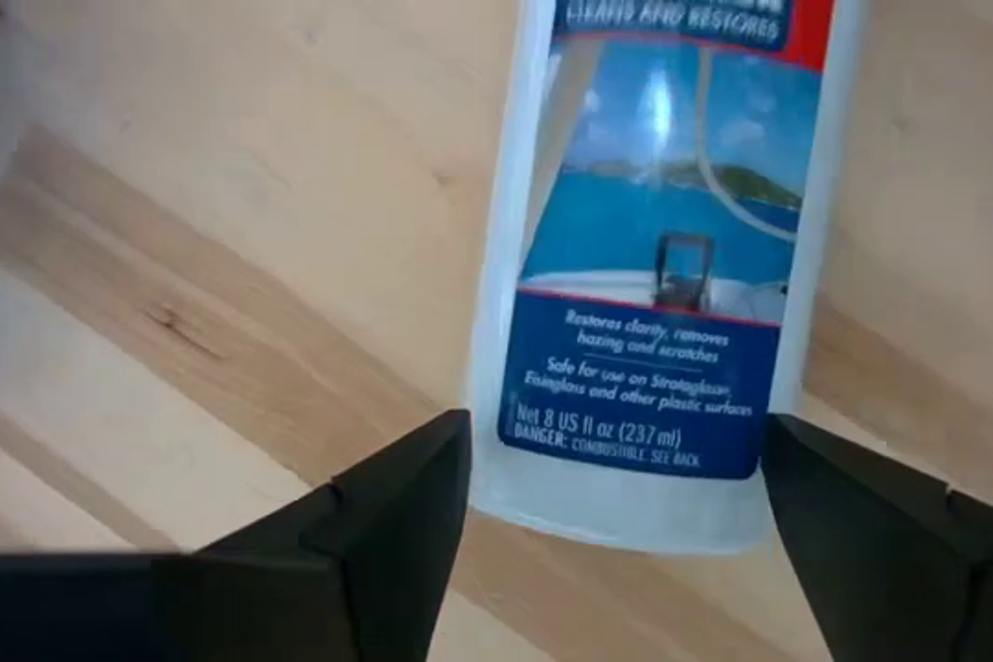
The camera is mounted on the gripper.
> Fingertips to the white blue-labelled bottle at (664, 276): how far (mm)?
30 mm.
